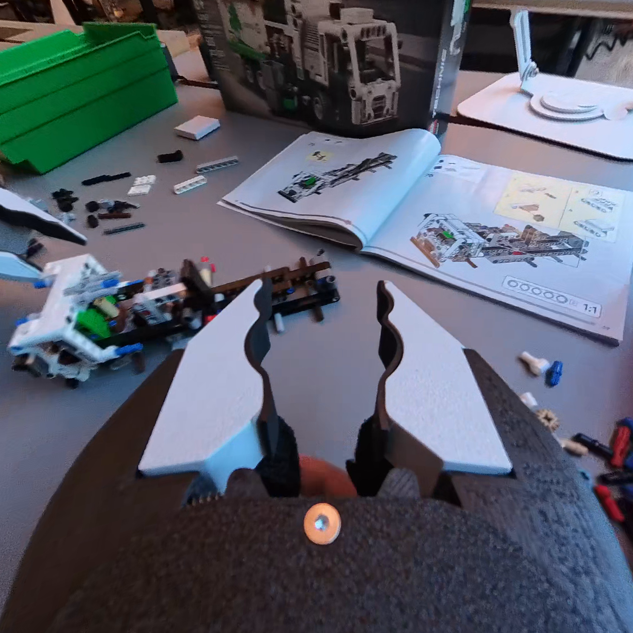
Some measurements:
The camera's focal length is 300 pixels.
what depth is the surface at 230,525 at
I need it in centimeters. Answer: 5.0 centimeters
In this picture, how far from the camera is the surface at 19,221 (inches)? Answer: 10.1 inches
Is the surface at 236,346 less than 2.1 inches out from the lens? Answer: no
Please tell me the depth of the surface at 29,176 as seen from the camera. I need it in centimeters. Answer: 45.5 centimeters
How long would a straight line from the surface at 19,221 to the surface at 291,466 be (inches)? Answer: 11.5 inches
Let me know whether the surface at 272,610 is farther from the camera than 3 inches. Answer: no
